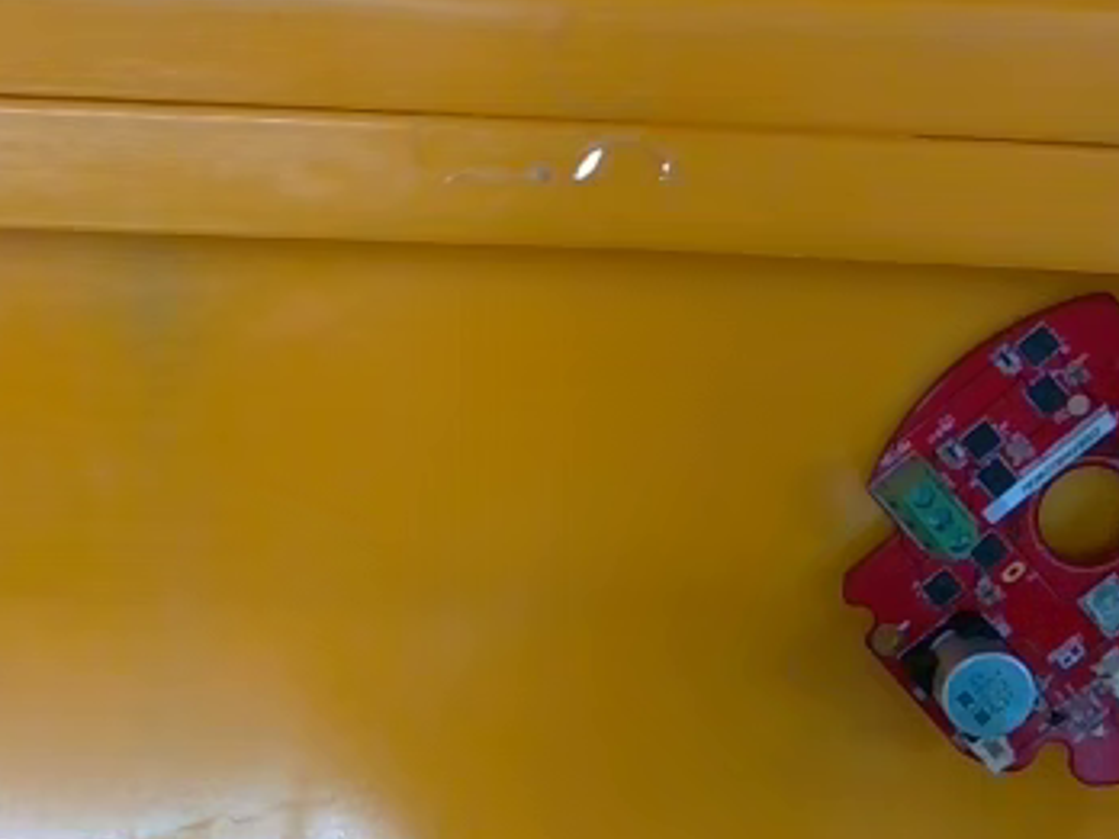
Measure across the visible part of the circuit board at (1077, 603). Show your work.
Actual span ~ 8.9 cm
Opposite edges: (1077, 300), (1077, 776)
Span in the image = 776 - 300 = 476 px
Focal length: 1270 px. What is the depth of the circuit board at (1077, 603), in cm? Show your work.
Depth = focal length * actual span / span in the image = 1270 * 8.9 / 476 = 23.7 cm
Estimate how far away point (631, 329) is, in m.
0.223
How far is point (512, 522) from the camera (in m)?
0.234
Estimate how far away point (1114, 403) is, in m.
0.223
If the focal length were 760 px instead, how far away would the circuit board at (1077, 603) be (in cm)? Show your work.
Depth = focal length * actual span / span in the image = 760 * 8.9 / 476 = 14.2 cm
